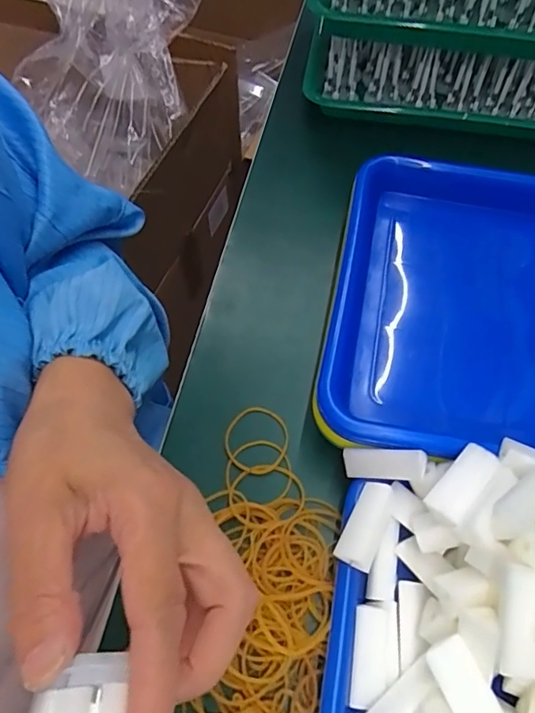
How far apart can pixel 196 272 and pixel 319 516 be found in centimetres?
53.9

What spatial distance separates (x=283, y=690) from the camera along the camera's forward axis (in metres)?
0.26

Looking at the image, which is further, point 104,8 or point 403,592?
point 104,8

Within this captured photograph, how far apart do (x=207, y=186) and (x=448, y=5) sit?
391 millimetres

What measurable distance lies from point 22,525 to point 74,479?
0.02 metres

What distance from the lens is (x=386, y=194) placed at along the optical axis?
40.9 cm

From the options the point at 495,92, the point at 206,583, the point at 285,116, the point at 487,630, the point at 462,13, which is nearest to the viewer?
the point at 206,583

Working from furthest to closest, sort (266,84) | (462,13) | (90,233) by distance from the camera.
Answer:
(266,84), (462,13), (90,233)

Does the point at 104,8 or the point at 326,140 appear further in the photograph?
the point at 104,8

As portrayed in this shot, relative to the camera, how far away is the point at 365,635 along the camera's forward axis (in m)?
0.26

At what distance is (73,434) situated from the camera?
0.21 metres

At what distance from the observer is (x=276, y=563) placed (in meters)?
0.29

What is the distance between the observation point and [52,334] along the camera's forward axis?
0.27 meters

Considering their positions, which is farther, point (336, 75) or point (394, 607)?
point (336, 75)

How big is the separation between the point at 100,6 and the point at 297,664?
0.71 metres

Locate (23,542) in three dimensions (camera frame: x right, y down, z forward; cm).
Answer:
(-8.3, 6.5, 18.8)

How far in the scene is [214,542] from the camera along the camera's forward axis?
0.20 metres

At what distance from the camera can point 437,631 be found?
0.801 ft

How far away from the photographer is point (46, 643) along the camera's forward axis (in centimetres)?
16.9

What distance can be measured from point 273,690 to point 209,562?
121 millimetres

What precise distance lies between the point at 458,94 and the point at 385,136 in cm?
8.2

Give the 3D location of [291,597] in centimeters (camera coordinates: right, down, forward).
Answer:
(1.6, 13.3, 27.9)

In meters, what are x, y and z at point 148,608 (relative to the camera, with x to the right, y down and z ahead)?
(-0.036, 0.080, 0.168)
